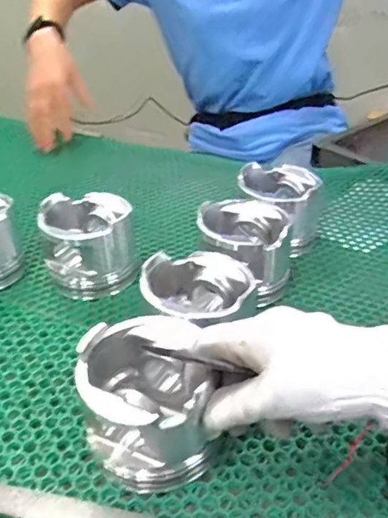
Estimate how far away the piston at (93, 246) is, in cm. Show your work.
Opposite edges: (90, 192), (90, 299)
Actual span ≈ 11.3 cm
Apparent span = 299 - 192 = 107 px
Focal length ≈ 520 px
Depth = focal length * actual span / apparent span = 520 * 11.3 / 107 = 54.9 cm
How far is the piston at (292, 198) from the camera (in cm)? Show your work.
Opposite edges: (291, 165), (291, 258)
Actual span ≈ 10.9 cm
Apparent span = 258 - 165 = 93 px
Depth = focal length * actual span / apparent span = 520 * 10.9 / 93 = 60.9 cm
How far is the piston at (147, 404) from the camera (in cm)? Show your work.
Opposite edges: (149, 315), (148, 494)
Actual span ≈ 12.3 cm
Apparent span = sqrt((149 - 148)^2 + (494 - 315)^2) = 179 px
Depth = focal length * actual span / apparent span = 520 * 12.3 / 179 = 35.7 cm
